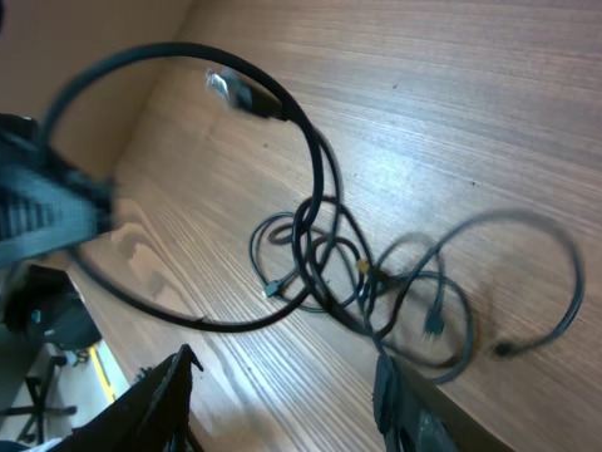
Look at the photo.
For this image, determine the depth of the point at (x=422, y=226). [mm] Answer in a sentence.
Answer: From the viewpoint of this photo, the point at (x=422, y=226) is 428 millimeters away.
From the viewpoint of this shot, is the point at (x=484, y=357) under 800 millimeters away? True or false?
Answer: true
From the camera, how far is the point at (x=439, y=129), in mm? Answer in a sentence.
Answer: The z-distance from the camera to the point at (x=439, y=129) is 441 millimeters.
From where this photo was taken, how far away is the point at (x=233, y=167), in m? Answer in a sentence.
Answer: From the viewpoint of this photo, the point at (x=233, y=167) is 0.629 meters away.
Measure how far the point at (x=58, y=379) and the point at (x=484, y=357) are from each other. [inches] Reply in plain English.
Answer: Straight-line distance, the point at (x=58, y=379) to the point at (x=484, y=357): 104.3 inches.
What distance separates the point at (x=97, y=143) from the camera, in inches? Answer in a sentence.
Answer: The range from the camera to the point at (x=97, y=143) is 32.1 inches.
